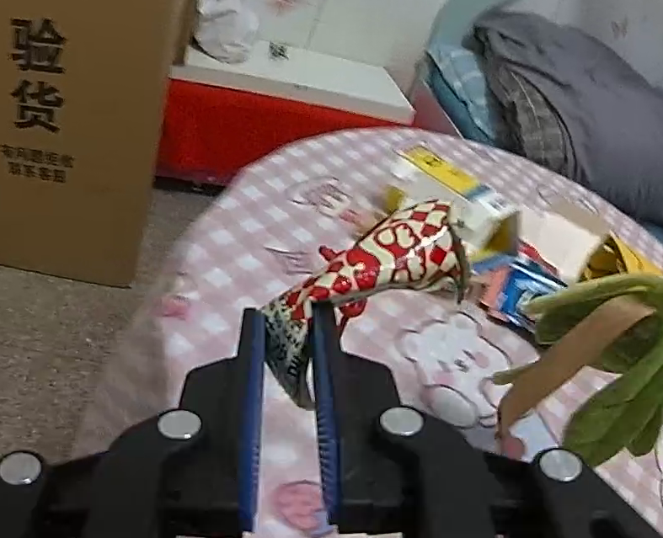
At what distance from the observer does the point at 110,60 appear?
0.752 m

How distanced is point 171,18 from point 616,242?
2.350 ft

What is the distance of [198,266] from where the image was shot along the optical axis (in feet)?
0.926

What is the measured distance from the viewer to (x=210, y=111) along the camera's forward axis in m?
1.233

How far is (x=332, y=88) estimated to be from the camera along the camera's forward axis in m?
1.307

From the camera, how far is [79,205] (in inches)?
37.12

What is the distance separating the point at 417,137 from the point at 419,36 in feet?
3.977

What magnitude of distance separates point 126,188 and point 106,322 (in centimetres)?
30.1

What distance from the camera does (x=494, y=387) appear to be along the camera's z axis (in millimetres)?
286

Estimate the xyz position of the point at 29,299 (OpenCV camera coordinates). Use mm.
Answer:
(-647, 85, 989)

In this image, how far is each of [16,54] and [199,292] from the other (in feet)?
2.391

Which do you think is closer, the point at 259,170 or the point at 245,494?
the point at 245,494

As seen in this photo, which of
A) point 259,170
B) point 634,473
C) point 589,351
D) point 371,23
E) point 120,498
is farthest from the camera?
point 371,23

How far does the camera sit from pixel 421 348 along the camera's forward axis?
0.292 metres

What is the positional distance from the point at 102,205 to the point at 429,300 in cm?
82.7

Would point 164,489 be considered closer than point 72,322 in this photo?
Yes

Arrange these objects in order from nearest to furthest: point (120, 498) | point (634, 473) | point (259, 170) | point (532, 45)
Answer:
point (120, 498)
point (634, 473)
point (259, 170)
point (532, 45)

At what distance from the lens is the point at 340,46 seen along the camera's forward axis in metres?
1.512

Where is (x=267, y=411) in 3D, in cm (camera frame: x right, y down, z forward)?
(-2.8, 6.6, 23.1)

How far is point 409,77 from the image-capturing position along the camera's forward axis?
1626 mm

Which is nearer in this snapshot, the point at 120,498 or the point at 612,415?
the point at 120,498

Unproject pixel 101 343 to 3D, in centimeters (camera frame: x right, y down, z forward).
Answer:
(-46.6, 16.4, 99.0)

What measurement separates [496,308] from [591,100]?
105.5 cm
